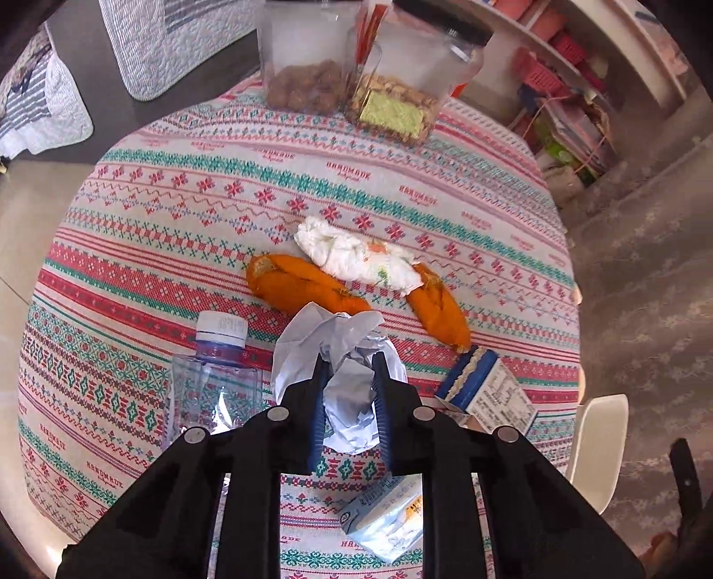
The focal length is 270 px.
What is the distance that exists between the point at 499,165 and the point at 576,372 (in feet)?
0.949

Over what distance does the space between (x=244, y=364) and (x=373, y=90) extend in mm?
280

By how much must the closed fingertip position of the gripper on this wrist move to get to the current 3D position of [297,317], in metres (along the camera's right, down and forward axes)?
(-0.028, -0.023, 0.012)

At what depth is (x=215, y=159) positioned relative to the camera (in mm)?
209

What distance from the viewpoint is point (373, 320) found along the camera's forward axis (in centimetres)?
12.2

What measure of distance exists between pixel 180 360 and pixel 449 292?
8.20 inches

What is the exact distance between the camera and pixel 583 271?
23.63 inches

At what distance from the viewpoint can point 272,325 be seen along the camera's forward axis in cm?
18.4

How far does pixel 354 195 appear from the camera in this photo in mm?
232

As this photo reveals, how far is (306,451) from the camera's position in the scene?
68 mm

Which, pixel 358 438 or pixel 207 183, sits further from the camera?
pixel 207 183

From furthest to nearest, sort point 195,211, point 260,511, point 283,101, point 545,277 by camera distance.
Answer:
point 545,277, point 283,101, point 195,211, point 260,511

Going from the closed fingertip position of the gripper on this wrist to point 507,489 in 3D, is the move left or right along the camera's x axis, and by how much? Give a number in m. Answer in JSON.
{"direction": "right", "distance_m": 0.039}

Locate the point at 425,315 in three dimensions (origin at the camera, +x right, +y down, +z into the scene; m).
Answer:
(0.057, 0.016, 0.204)

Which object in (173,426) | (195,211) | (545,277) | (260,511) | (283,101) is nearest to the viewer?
(260,511)

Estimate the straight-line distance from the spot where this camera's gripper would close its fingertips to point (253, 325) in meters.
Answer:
0.085

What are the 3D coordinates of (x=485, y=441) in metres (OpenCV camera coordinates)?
(0.042, 0.045, 0.069)

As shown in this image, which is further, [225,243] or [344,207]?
[344,207]

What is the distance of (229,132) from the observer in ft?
0.748

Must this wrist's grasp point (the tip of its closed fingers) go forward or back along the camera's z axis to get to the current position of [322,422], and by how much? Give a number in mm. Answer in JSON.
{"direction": "back", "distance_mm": 40}

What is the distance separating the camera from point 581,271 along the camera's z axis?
60.7 cm

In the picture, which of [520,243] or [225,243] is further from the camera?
[520,243]

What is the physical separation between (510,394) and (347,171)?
245 millimetres

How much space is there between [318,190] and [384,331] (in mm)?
132

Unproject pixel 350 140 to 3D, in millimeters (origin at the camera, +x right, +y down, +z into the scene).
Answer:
(-1, -156, 246)

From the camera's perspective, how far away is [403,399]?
0.089 metres

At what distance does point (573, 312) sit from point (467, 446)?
1.069ft
